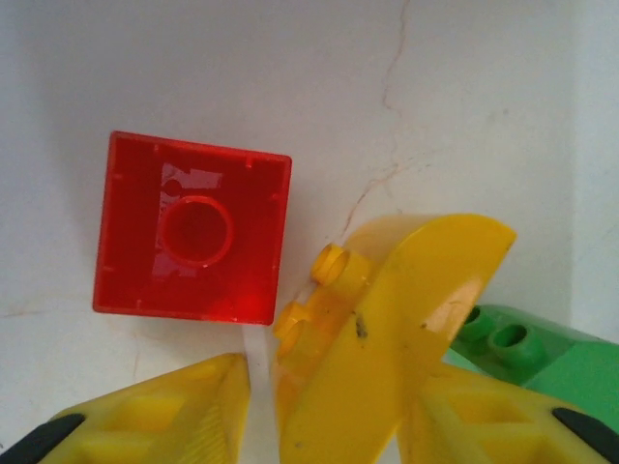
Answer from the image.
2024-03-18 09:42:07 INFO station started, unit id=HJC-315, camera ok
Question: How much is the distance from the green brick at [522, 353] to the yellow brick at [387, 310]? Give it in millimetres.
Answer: Just about 32 millimetres.

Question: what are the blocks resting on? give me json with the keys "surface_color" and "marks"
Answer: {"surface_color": "white", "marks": "thin brownish crack-like lines"}

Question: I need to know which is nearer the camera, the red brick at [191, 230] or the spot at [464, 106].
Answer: Looks like the red brick.

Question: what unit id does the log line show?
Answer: the log line shows the unit id HJC-315.

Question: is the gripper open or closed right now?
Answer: it's open

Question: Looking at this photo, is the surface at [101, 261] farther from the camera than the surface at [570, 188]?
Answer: no

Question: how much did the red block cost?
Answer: i can't tell what the red block cost from a photo.

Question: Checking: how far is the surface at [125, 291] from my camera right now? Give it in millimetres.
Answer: It's 67 millimetres away.

